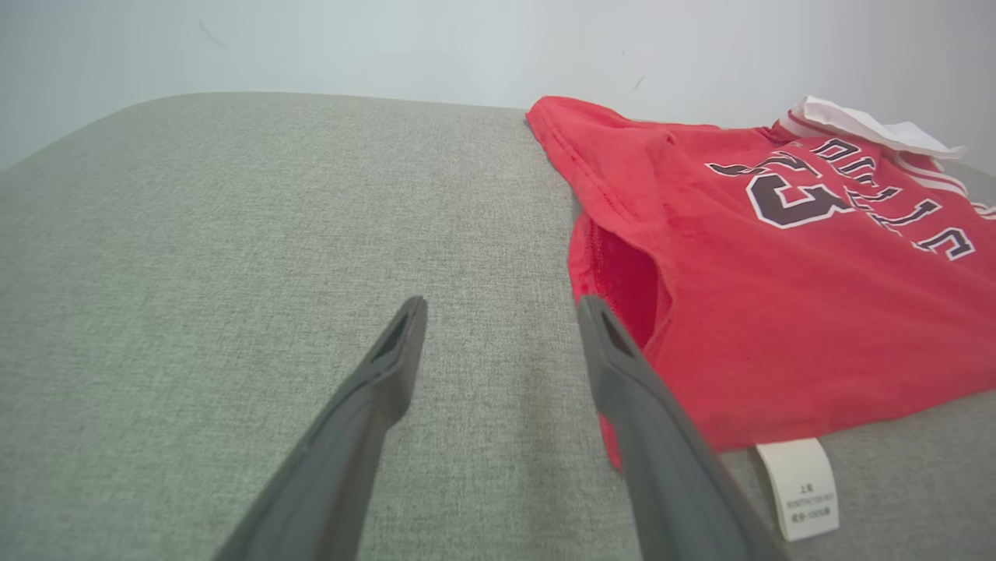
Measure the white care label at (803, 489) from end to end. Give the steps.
True size ≈ 3.2 cm
Edges: (789, 441), (816, 534)
Size in the image = √((816 - 789)² + (534 - 441)²) = 97 px
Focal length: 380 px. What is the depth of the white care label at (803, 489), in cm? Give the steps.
Distance from the camera = focal length · true size / size in the image = 380 · 3.2 / 97 = 12.5 cm
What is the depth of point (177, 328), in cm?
15.2
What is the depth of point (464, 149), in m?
0.275
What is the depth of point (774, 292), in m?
0.190
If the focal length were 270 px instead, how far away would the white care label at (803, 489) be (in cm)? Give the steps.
Distance from the camera = focal length · true size / size in the image = 270 · 3.2 / 97 = 8.9 cm
